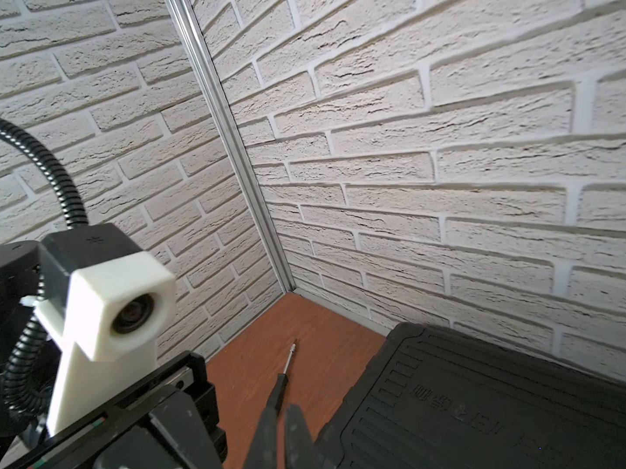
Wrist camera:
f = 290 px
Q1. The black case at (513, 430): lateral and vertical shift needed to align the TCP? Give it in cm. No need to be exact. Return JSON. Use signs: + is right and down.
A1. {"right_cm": 26, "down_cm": 23}

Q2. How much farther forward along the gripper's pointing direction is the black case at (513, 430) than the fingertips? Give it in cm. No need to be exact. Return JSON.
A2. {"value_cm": 16}

